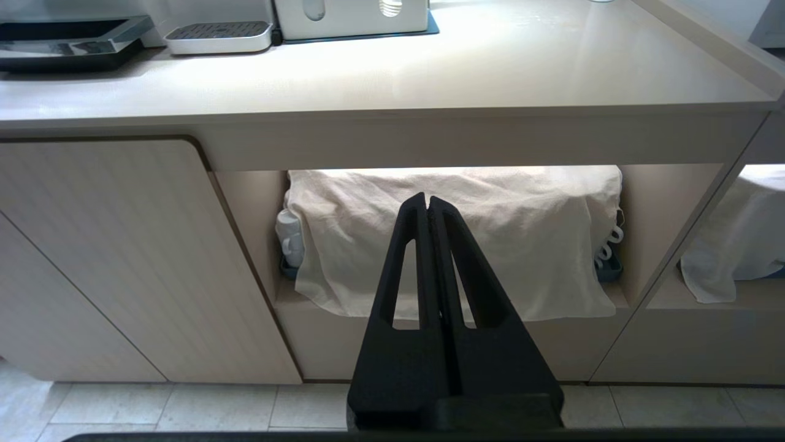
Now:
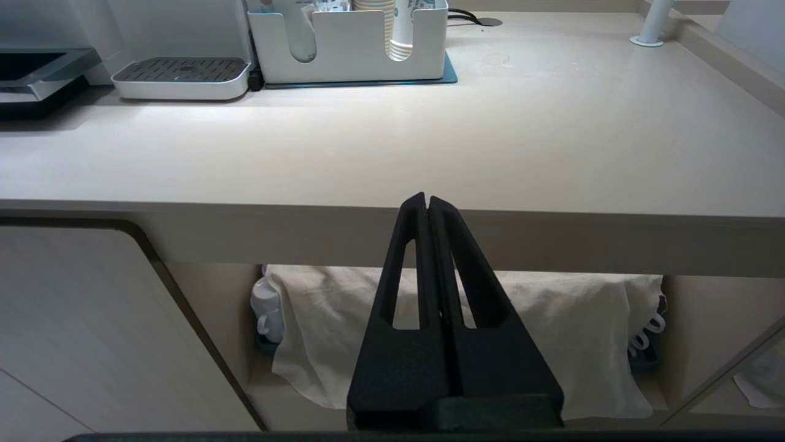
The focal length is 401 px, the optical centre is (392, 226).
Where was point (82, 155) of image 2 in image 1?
[151, 91]
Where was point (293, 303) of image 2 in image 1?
[311, 227]
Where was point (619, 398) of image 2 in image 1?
[586, 298]
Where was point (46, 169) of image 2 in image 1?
[127, 100]
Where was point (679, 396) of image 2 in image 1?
[637, 294]
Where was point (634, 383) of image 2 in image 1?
[600, 287]
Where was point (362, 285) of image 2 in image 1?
[369, 211]
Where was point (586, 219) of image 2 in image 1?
[530, 113]
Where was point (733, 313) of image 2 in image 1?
[669, 210]
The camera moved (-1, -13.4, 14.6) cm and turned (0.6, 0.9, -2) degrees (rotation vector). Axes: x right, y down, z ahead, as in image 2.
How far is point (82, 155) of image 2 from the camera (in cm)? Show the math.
In image 1: (151, 91)
Lens distortion: small
With the camera's turn undone = (151, 91) rotated by (-0.6, -0.9, 2) degrees = (148, 86)
Shift in y = 86 - 155 = -69 px
Pixels from centre = 86 - 226 = -140 px
Depth = (focal length * move down - pixels from centre * move ahead) / shift = (401 * (-13.4) - (-140) * 14.6) / (-69) = (-5373.4 - (-2044)) / (-69) = -3329.4 / (-69) = 48.3 cm
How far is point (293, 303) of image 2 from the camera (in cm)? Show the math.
In image 1: (311, 227)
Lens distortion: small
With the camera's turn undone = (311, 227) rotated by (-0.6, -0.9, 2) degrees = (304, 228)
Shift in y = 228 - 303 = -75 px
Pixels from centre = 228 - 226 = 2 px
Depth = (focal length * move down - pixels from centre * move ahead) / shift = (401 * (-13.4) - 2 * 14.6) / (-75) = (-5373.4 - 29.2) / (-75) = -5402.6 / (-75) = 72.0 cm
